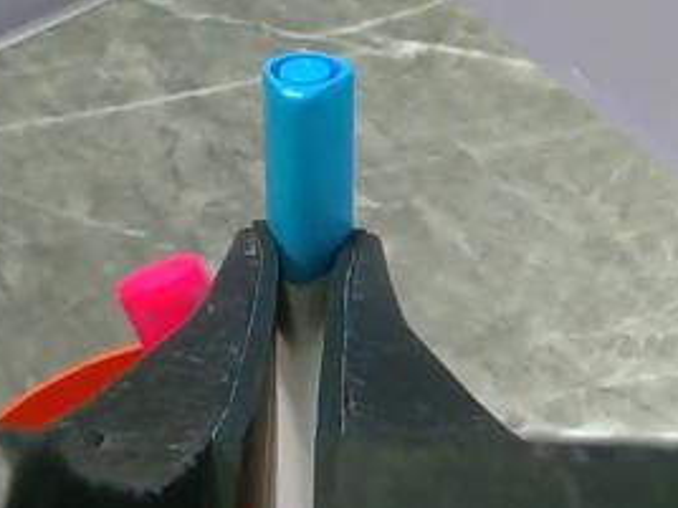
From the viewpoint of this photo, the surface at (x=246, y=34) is 20.7 inches away.
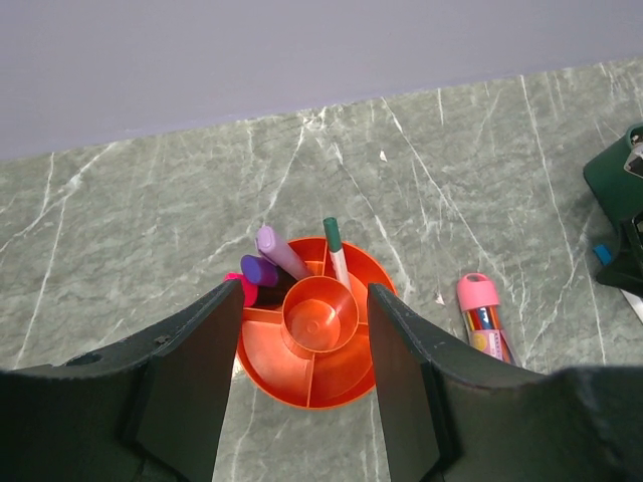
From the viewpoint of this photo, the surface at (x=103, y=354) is 3.0 inches away.
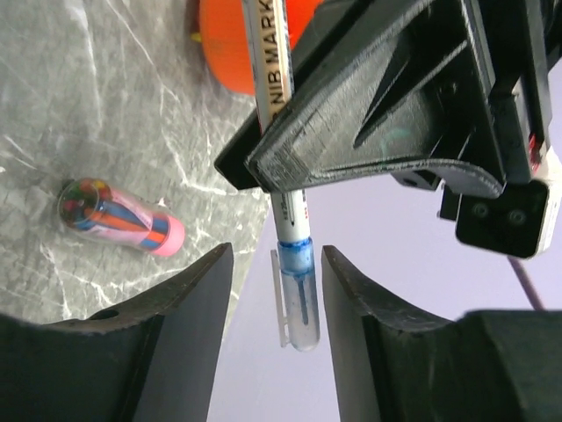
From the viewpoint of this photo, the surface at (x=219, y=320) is 4.9 inches away.
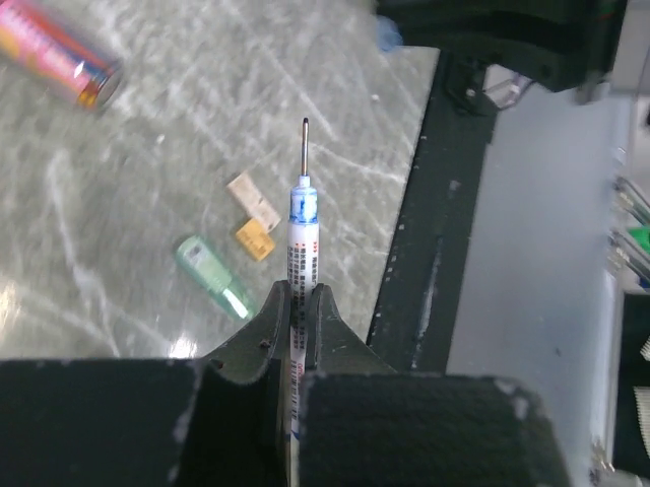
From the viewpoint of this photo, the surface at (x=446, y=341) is 18.5 inches away.
